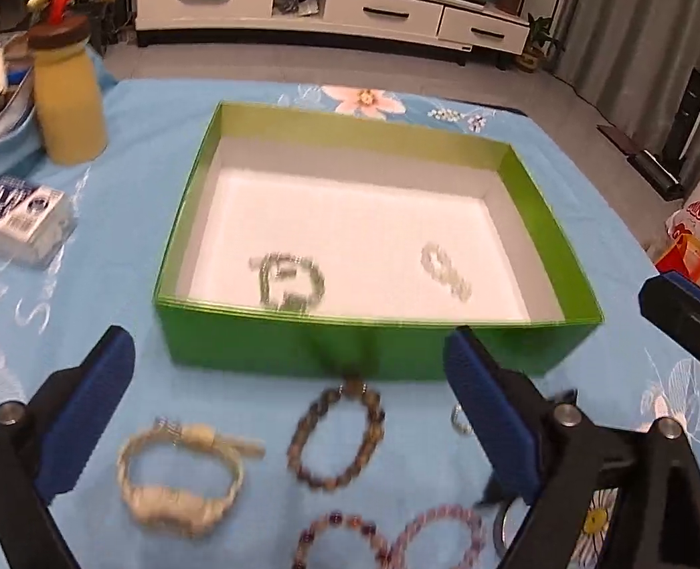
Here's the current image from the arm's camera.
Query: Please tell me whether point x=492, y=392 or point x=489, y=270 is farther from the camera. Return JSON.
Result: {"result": "point x=489, y=270"}
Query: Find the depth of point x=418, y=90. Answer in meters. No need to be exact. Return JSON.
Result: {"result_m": 1.64}
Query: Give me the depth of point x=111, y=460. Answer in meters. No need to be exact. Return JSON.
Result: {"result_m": 0.19}
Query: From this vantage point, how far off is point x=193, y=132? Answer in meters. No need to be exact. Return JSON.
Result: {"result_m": 0.39}
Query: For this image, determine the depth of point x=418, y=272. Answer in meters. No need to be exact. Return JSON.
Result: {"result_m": 0.33}
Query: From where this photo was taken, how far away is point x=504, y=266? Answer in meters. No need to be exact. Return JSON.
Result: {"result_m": 0.36}
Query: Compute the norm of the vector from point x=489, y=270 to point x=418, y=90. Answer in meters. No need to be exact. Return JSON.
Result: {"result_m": 1.54}
